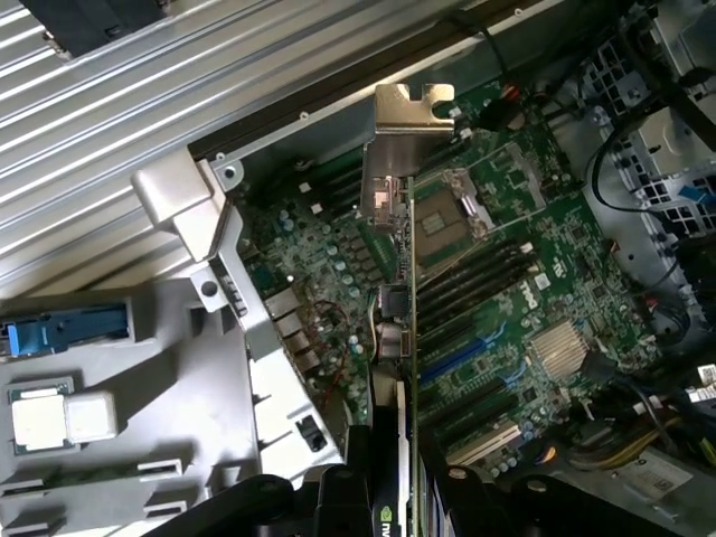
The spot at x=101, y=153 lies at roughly 0.392m from the camera.
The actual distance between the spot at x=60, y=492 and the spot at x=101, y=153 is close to 0.298m.
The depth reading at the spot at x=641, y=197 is 0.428m.
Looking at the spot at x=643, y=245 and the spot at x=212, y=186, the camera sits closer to the spot at x=212, y=186.
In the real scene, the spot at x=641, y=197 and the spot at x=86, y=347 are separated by 0.537m, point to point.
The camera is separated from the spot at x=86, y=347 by 0.382m.
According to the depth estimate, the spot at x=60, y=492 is 0.374m from the camera.
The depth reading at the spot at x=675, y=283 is 0.410m.
